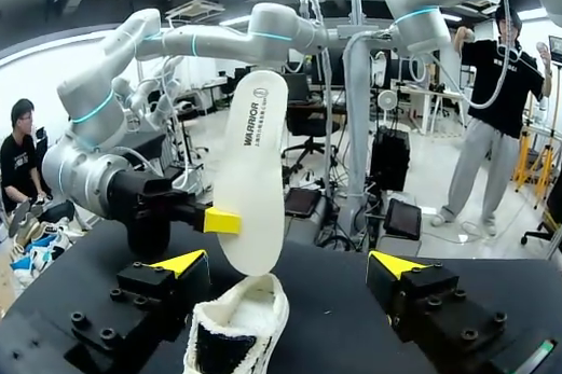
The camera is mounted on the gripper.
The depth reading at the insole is 249 millimetres.
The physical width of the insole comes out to 74 millimetres.
